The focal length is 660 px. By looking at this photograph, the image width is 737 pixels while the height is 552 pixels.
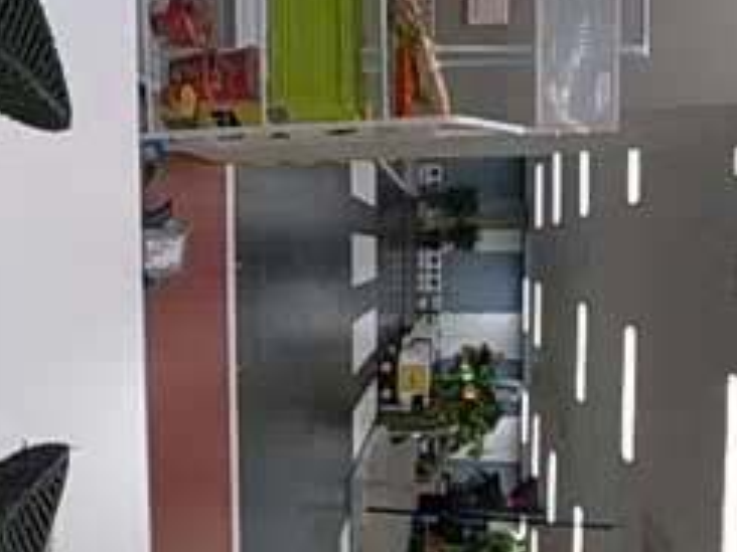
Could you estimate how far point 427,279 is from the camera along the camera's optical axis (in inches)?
422.99

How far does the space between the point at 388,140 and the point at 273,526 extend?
2524 millimetres

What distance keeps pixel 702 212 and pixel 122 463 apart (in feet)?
15.542

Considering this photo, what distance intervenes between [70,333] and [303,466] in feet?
14.168

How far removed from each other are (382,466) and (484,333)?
333.4 centimetres

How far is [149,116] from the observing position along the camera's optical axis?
4.999 feet

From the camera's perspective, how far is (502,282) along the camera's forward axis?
34.616ft

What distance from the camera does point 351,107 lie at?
1.496 metres

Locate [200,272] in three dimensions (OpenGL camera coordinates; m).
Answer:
(-0.720, 0.012, -2.755)

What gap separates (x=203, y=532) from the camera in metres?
2.778

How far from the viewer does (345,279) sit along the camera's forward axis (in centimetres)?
635.2

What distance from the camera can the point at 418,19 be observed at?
1448 mm

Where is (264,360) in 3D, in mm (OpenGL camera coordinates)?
(-595, -479, -3662)

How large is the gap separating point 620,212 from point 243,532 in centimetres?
504.7

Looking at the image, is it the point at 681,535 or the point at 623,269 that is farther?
the point at 623,269

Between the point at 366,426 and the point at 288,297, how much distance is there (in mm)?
3798

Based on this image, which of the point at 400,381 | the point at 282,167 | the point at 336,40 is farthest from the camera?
the point at 400,381

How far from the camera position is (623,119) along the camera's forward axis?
6.967 ft

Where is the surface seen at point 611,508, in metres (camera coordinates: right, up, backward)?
(2.505, -2.418, -6.887)

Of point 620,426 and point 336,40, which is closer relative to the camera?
point 336,40

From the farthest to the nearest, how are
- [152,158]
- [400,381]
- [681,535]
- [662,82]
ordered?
[400,381], [681,535], [662,82], [152,158]

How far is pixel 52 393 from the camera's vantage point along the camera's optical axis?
426 millimetres

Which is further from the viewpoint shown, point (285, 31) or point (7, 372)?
point (285, 31)
